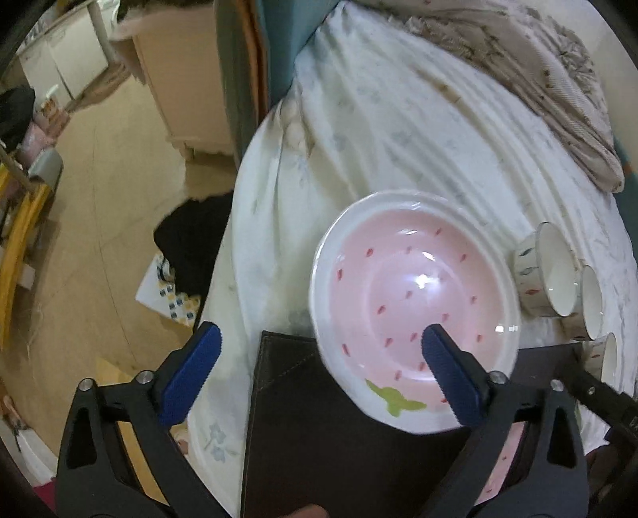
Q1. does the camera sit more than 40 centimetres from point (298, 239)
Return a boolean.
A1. False

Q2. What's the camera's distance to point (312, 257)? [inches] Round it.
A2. About 7 inches

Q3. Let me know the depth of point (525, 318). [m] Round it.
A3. About 0.20 metres

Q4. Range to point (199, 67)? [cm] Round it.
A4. About 34 centimetres

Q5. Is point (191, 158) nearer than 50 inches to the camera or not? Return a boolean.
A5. True

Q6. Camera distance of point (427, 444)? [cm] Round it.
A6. About 14 centimetres

